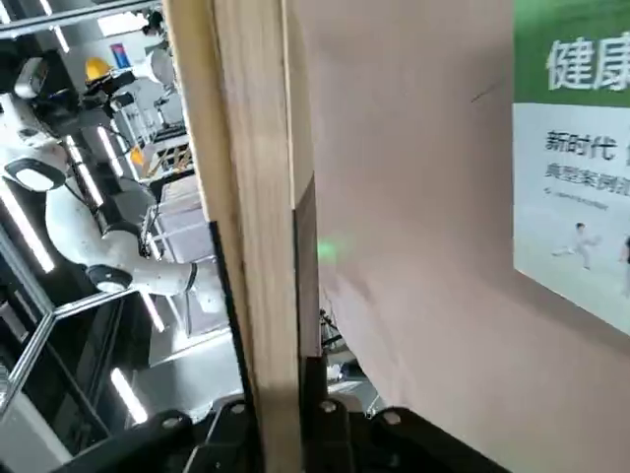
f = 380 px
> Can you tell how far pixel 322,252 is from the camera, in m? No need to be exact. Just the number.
1.10
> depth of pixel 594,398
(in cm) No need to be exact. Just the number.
32
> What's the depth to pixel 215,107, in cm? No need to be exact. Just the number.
7
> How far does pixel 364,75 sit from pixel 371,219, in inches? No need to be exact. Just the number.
9
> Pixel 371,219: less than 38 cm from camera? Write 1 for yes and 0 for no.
0
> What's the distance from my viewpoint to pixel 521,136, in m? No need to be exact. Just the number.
0.25
